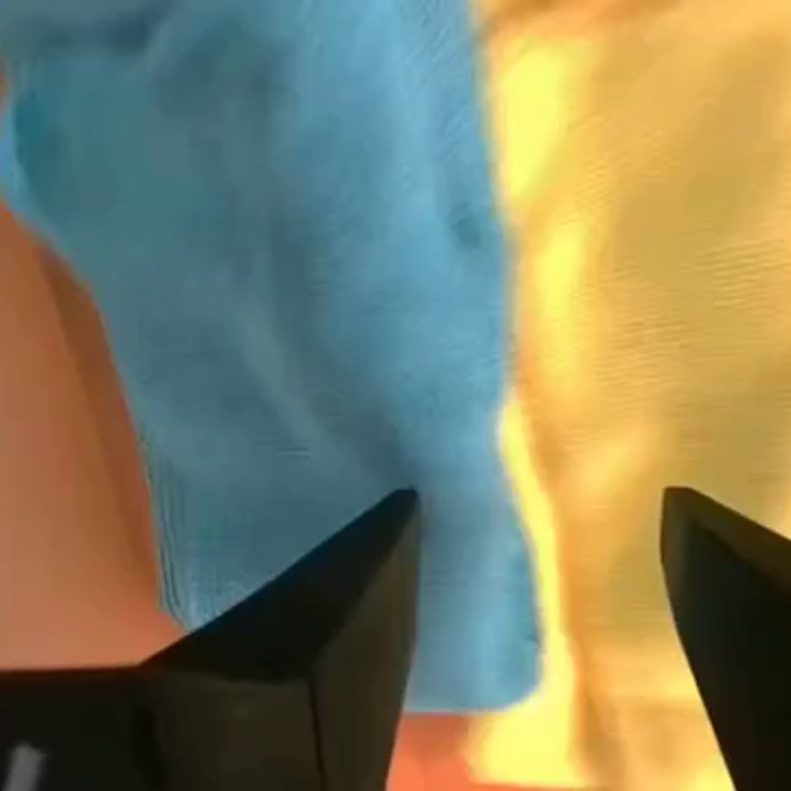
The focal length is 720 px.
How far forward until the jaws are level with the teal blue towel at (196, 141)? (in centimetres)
3.3 cm
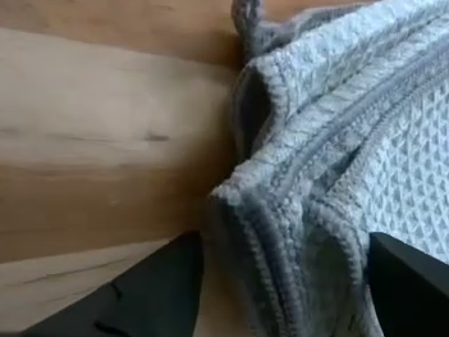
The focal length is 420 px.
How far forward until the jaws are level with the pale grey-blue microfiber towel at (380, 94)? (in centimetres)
2.9 cm
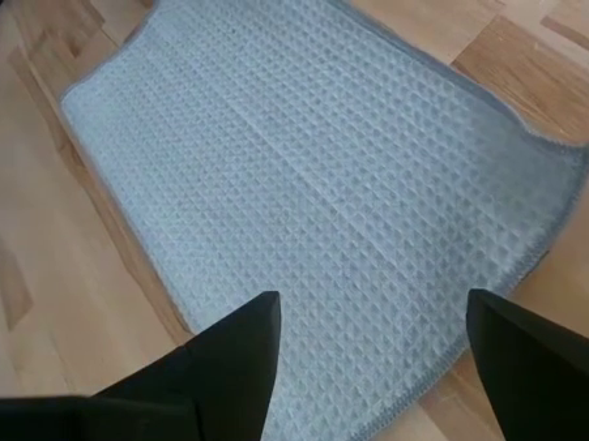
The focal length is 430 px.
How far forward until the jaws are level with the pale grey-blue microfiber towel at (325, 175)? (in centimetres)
14.3 cm
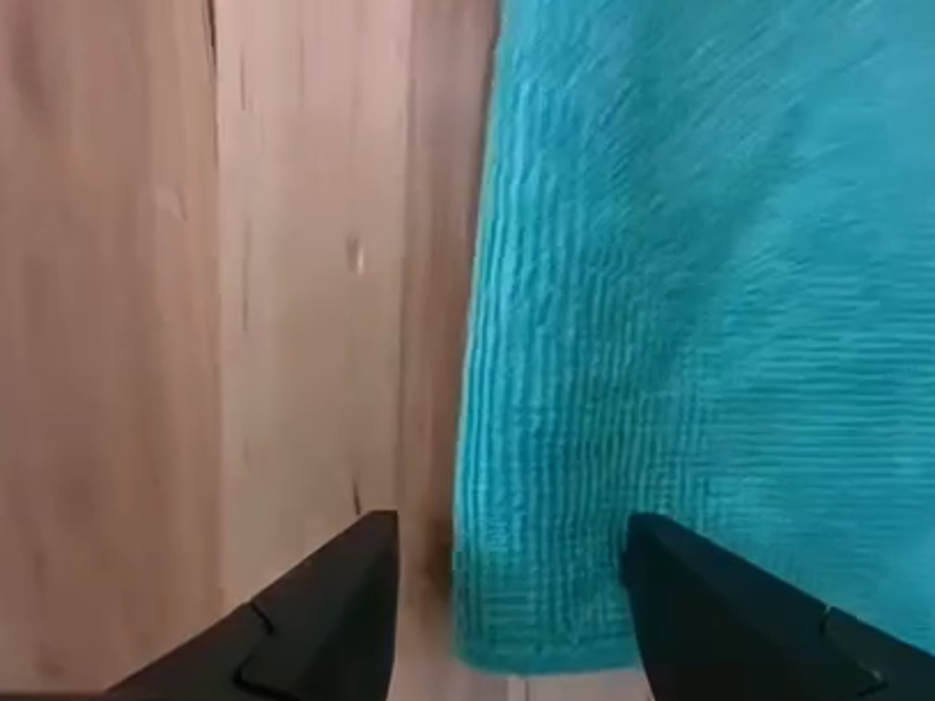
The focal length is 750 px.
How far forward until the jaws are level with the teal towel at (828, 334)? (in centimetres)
1.7 cm
